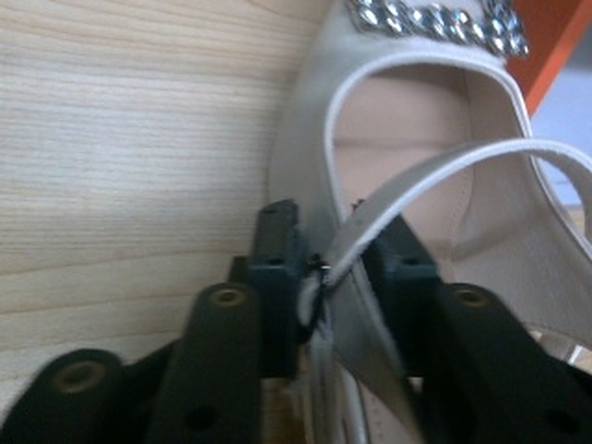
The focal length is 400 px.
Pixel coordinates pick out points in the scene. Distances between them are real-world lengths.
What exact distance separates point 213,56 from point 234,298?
0.342 feet

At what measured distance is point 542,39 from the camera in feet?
0.465

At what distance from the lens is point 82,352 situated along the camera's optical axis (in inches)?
2.46

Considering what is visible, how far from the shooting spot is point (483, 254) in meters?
0.128

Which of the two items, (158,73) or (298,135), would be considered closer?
(298,135)

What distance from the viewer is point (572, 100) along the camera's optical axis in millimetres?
179

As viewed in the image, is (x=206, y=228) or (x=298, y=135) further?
(x=206, y=228)

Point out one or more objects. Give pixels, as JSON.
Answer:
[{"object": "thin strap", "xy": [452, 167]}]

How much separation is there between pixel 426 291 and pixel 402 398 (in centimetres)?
2.0

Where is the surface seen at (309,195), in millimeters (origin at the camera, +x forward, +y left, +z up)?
(99, -3, 7)

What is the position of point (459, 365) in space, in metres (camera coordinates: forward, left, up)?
(0.061, -0.025, -0.022)

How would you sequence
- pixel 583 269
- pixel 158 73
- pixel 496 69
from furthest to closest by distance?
pixel 158 73, pixel 496 69, pixel 583 269

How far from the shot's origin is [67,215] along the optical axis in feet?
0.402

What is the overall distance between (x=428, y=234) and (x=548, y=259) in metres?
0.045

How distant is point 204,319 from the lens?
0.222 feet

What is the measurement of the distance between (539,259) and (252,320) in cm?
7.7

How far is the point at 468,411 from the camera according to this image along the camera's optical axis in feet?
0.192

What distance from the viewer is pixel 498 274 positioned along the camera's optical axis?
11.9cm
